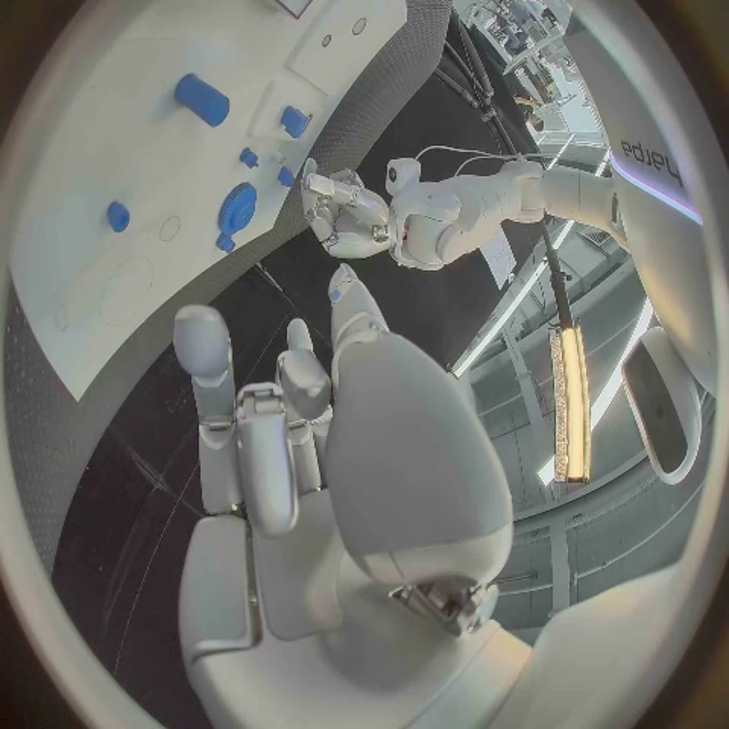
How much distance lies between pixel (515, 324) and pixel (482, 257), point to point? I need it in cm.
Looks like 271.5 centimetres.
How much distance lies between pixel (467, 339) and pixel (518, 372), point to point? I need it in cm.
Looks like 168.1 centimetres.
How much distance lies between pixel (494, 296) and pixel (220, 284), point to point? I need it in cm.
Looks like 141.5 centimetres.
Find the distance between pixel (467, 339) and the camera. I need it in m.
1.225 metres from the camera.
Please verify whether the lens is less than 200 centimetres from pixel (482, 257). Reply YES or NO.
YES
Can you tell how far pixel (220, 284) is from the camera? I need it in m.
It's 0.321 metres away.
